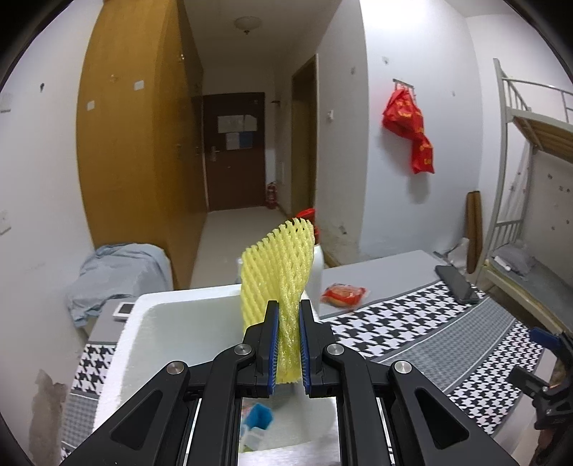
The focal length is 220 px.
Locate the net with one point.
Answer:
[283,283]

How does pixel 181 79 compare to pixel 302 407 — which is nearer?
pixel 302 407

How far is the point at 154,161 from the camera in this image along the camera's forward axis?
1.012 metres

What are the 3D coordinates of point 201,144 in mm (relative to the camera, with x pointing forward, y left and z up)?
(3113, 1414, 1719)

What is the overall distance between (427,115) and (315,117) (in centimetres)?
106.4

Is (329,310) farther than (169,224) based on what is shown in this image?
No

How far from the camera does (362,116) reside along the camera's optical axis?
3.862 ft

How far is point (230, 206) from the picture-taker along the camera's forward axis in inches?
147.29

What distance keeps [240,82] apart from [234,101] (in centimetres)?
37.3

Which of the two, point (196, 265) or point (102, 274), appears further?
point (196, 265)

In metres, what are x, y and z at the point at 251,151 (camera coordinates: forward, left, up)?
(3.434, 0.622, 1.663)

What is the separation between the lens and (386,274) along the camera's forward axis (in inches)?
20.39

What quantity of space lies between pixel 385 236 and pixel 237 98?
3.212 meters

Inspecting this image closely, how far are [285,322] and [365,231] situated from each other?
57.09 inches

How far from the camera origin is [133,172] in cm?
99.0

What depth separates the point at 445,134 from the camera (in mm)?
1280

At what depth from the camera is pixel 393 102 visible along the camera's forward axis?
1.033 meters

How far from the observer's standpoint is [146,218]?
3.695 ft
